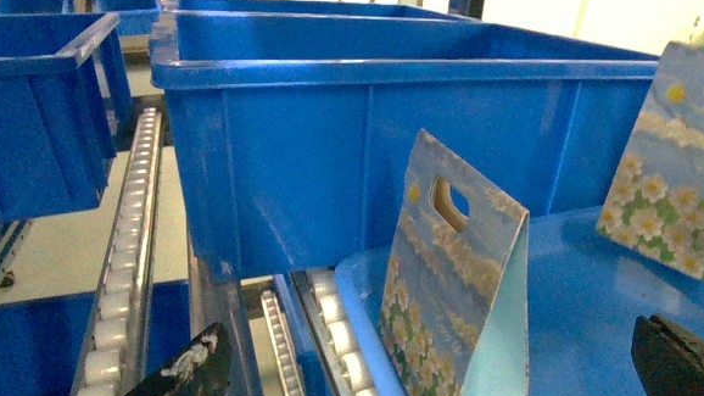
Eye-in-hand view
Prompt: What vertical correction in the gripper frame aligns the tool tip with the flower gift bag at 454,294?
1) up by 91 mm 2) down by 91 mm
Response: 2

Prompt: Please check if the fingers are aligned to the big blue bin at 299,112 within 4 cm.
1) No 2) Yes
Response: 1

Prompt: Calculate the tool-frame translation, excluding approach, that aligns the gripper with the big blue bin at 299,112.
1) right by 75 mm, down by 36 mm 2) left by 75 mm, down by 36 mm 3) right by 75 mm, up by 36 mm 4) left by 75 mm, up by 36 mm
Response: 2

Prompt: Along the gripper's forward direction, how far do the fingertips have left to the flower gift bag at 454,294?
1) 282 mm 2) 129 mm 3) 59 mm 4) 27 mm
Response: 2

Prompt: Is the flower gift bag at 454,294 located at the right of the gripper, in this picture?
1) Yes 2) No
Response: 1

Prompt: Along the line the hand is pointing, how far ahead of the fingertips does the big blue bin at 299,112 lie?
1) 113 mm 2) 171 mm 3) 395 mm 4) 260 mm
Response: 4

